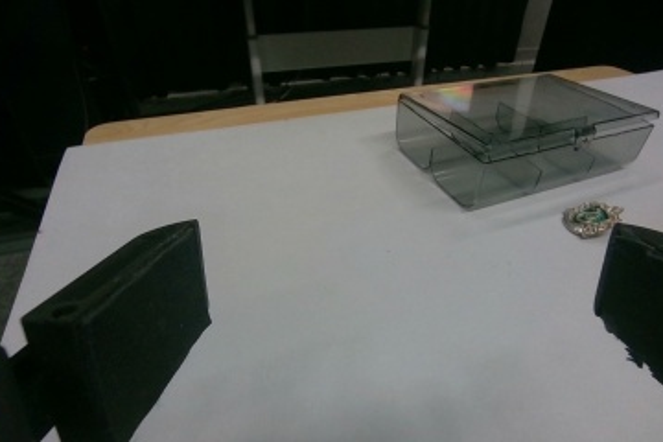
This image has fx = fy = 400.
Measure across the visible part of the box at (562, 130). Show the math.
True size ~ 20.8 cm
Edges: (407, 156), (656, 116)
Apparent size = sqrt((656 - 407)**2 + (156 - 116)**2) = 252 px
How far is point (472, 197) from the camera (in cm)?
29.4
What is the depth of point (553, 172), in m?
0.317
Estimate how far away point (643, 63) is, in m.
1.016
